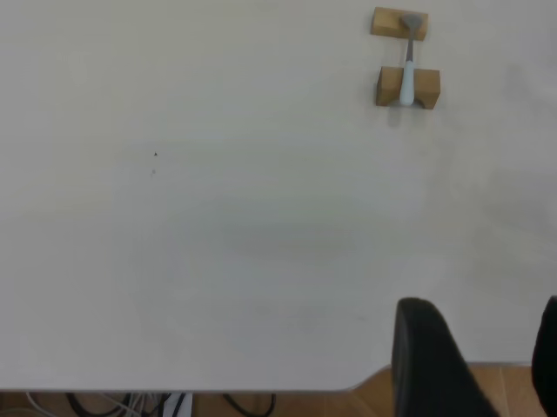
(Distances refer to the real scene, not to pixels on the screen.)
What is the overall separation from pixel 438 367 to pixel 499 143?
49.8cm

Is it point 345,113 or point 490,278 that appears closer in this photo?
point 490,278

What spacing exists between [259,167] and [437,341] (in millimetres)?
444

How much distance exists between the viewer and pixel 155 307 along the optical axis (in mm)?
479

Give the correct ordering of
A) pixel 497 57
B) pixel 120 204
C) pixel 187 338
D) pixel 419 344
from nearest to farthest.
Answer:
pixel 419 344, pixel 187 338, pixel 120 204, pixel 497 57

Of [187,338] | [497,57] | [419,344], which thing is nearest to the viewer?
[419,344]

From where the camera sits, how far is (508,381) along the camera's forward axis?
1.362 metres

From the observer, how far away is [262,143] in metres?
0.548

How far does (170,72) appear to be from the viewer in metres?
0.587

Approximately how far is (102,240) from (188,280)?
93 mm

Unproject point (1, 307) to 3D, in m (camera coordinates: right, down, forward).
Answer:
(-0.253, 0.084, 0.482)

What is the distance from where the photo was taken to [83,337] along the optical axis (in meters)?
0.469

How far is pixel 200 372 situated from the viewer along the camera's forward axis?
1.493 feet

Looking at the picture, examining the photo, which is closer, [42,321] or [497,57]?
[42,321]

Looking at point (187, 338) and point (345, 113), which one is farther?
point (345, 113)

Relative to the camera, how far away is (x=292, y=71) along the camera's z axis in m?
0.585

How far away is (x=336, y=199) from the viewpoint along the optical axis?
520 mm

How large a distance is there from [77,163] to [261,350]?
266 mm

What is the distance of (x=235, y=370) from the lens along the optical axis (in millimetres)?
455

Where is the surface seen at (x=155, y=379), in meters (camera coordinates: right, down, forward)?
(-0.109, 0.139, 0.454)

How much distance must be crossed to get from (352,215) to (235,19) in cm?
27.8

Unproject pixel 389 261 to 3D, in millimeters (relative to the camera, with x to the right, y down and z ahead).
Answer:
(97, 43, 492)

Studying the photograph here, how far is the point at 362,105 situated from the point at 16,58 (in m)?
0.386
